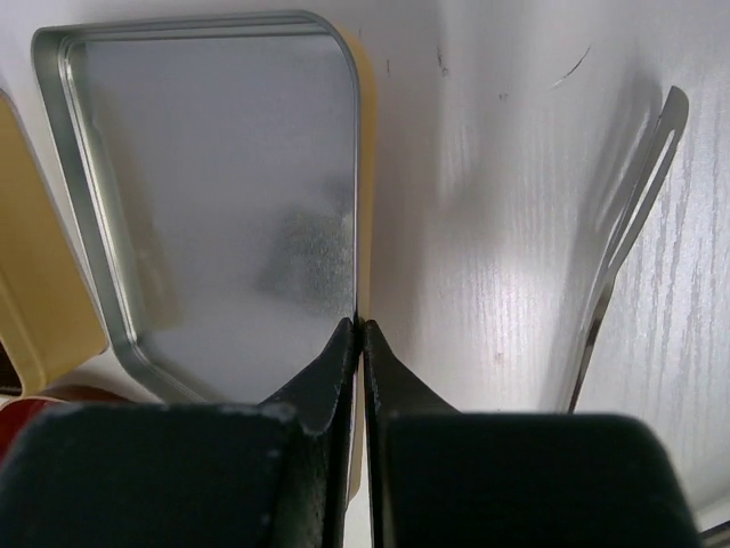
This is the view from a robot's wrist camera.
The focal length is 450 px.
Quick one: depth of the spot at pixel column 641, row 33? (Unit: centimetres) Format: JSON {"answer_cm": 14.0}
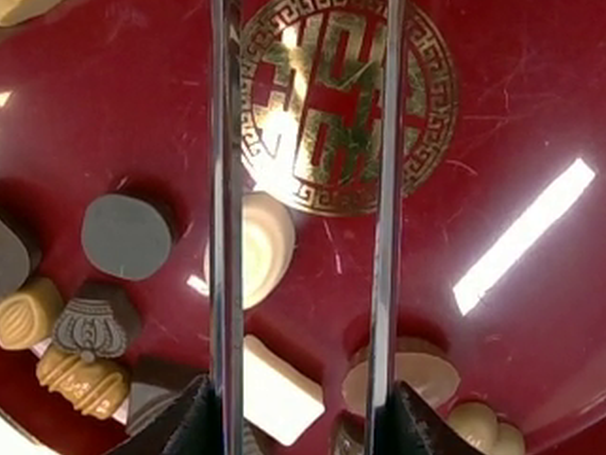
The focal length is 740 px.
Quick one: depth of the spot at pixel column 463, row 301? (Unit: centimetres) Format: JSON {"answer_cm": 24.2}
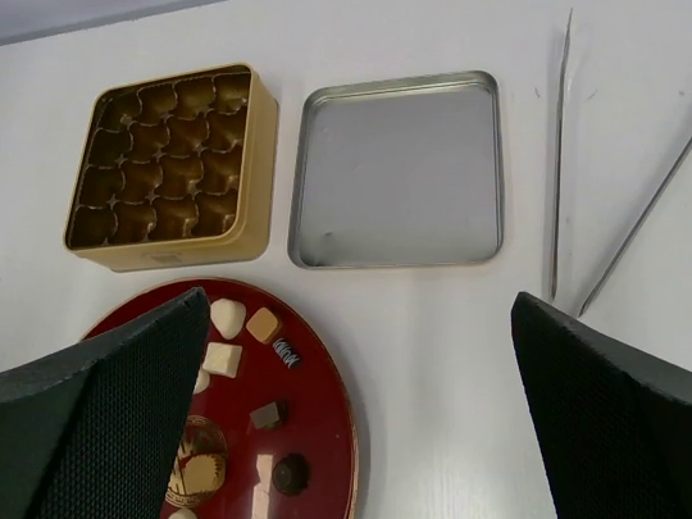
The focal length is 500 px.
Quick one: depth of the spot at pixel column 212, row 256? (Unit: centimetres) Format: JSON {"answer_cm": 45.7}
